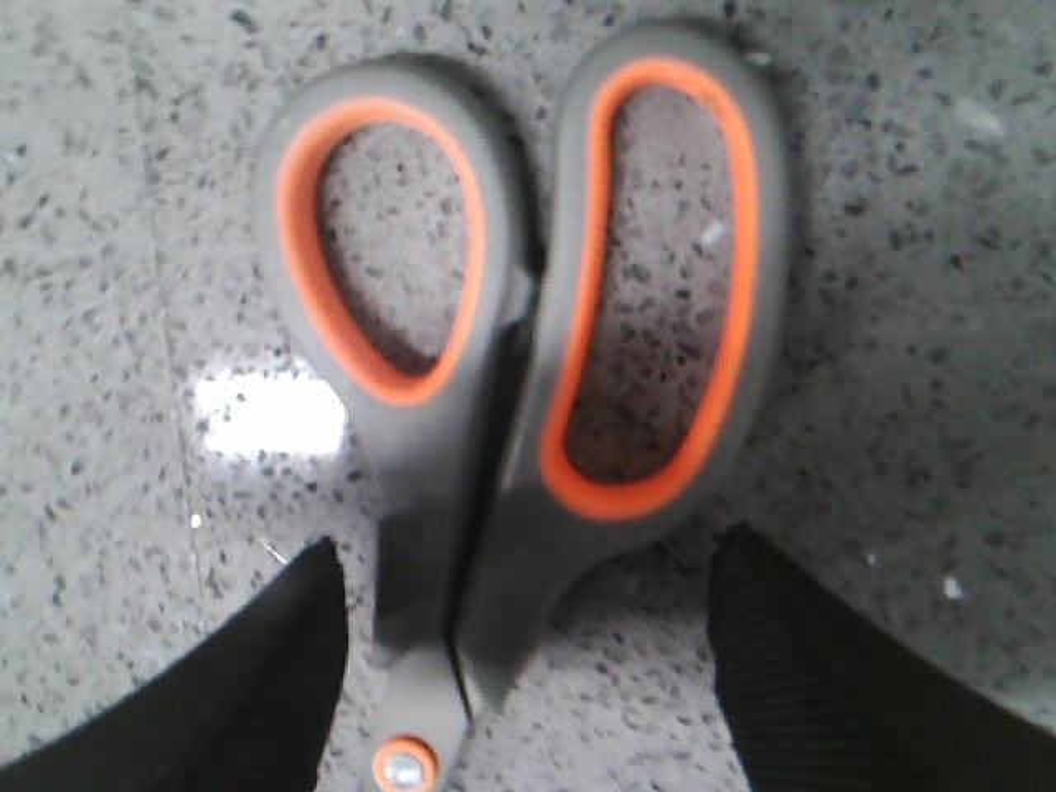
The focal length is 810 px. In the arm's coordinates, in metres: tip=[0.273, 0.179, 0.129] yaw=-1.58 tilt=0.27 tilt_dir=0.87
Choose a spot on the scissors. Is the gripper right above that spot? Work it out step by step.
Scissors: pixel (512, 378)
Going straight down, the gripper lands at: (545, 581)
Error right in the image ≈ -0.005 m
Error up in the image ≈ 0.031 m
Image right, in the arm's axes = (cos(yaw), sin(yaw)) = (cos(-1.58), sin(-1.58)) = (-0.009, -1.000)
Image up, in the arm's axes = (-sin(yaw), cos(yaw)) = (1.000, -0.009)
Move = error right × image right + error up × image up = -0.005 × (-0.009, -1.000) + 0.031 × (1.000, -0.009) = (0.031, 0.005) m
New position = tip + move = (0.273, 0.179) + (0.031, 0.005) = (0.304, 0.184) m
Distance to move = √(0.031² + 0.005²) = 0.031 m
Lined up (within 0.02 m)? 0.031 ≥ 0.02, so no
